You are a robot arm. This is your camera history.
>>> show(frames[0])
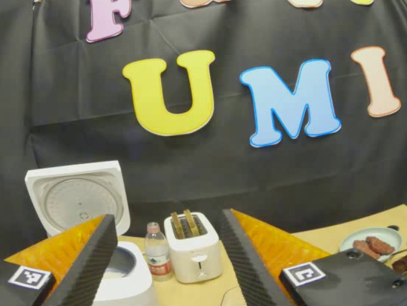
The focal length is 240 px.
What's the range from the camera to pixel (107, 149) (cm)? 91.5
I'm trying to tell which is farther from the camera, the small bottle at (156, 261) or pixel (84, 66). pixel (84, 66)
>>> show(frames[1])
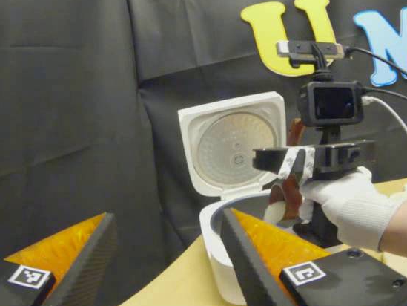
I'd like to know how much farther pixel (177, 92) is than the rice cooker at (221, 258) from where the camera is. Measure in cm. 60.1
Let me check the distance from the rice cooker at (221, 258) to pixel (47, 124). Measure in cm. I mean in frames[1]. 69.5
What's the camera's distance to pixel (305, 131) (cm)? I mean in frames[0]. 83.9
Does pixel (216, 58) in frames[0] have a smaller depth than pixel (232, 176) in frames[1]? no
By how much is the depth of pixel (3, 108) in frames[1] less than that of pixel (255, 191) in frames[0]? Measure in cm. 37.7
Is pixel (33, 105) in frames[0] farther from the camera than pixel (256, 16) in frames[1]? yes
